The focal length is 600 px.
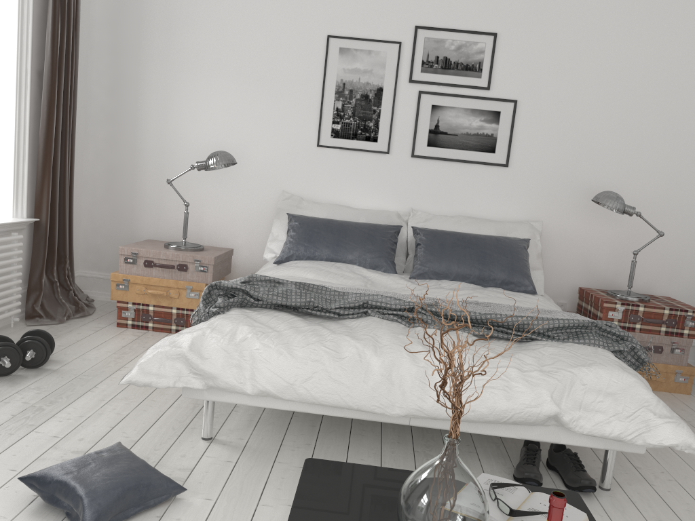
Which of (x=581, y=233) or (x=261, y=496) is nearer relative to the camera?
(x=261, y=496)

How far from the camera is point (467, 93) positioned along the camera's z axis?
4420mm

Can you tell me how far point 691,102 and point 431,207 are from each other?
2.00 metres

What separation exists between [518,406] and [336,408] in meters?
0.70

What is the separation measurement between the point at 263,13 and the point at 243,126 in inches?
32.6

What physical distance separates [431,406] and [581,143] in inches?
115

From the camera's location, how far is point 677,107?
4.34 meters

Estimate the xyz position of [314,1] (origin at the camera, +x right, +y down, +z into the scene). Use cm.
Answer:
(-24, -190, 440)

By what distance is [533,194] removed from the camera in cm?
449

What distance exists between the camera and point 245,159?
4583mm

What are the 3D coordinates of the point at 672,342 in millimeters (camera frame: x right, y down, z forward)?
(2081, 527, 3848)

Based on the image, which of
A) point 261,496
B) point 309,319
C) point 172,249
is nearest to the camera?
point 261,496

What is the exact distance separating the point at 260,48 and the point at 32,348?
2.63 meters

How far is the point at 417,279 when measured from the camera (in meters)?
3.91

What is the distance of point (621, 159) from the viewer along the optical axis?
441 centimetres

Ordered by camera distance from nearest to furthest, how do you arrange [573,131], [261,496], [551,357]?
[261,496]
[551,357]
[573,131]

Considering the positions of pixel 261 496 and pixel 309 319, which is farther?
pixel 309 319

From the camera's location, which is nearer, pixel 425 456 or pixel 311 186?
pixel 425 456

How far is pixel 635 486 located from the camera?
2.54 meters

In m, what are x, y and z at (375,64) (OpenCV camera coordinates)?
(0.21, -1.44, 4.43)

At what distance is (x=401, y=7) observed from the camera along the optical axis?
14.3 feet

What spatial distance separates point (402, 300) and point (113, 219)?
9.32 feet

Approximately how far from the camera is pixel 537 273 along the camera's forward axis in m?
4.18
